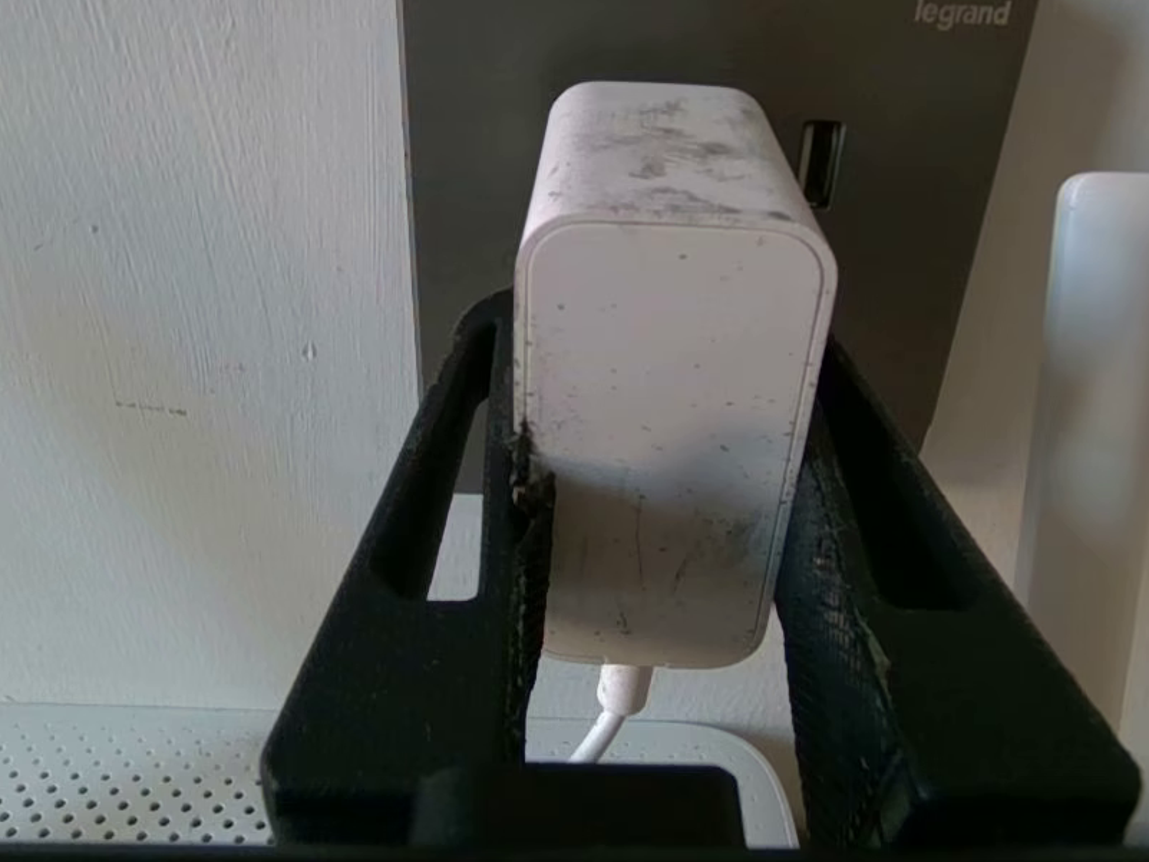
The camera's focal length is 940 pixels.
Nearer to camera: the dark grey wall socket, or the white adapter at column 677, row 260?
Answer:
the white adapter
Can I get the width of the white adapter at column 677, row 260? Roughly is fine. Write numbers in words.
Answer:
one inch
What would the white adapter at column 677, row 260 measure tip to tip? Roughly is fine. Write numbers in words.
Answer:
three inches
